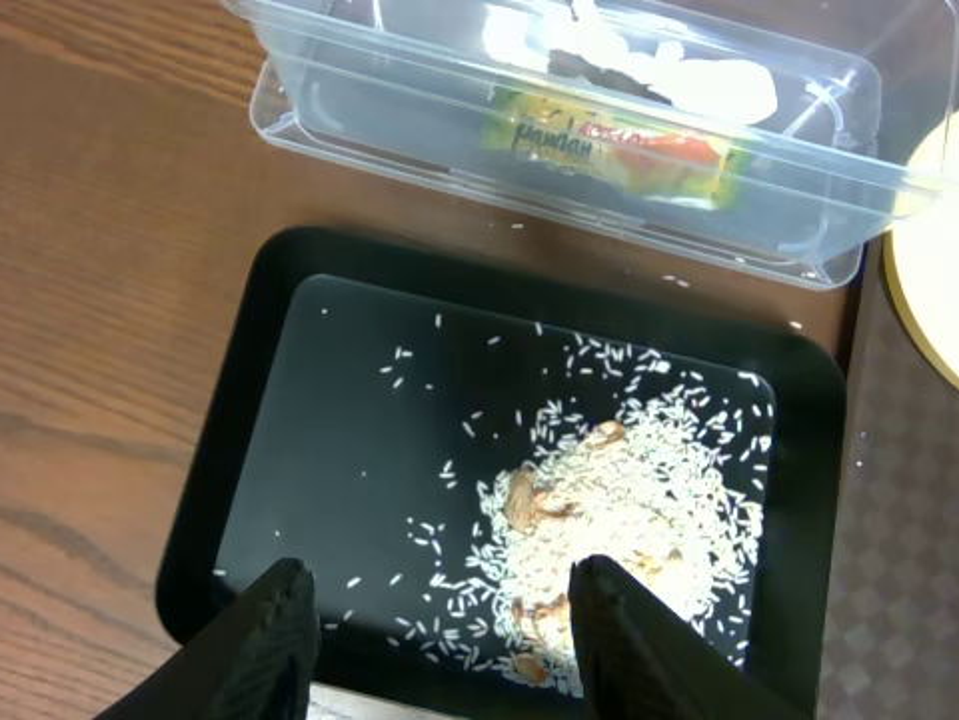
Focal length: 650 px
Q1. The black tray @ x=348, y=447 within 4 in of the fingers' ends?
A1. No

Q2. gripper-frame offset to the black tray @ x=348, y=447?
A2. Left 1.6 in / down 4.0 in / forward 7.6 in

